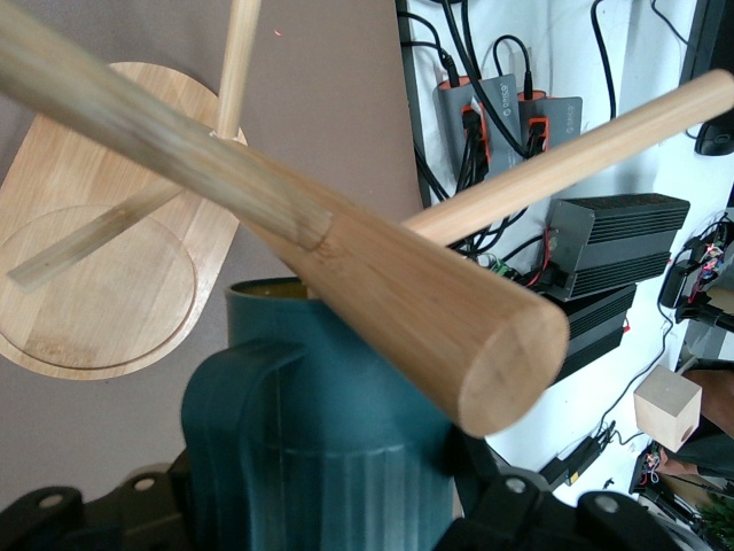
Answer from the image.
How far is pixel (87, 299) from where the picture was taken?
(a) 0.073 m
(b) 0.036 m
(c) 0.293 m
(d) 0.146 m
(c)
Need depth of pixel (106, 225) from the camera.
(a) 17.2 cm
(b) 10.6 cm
(a)
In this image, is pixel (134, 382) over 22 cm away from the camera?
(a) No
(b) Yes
(b)
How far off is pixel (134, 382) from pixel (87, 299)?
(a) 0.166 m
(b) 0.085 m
(b)
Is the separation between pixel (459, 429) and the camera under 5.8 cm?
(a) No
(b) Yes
(a)
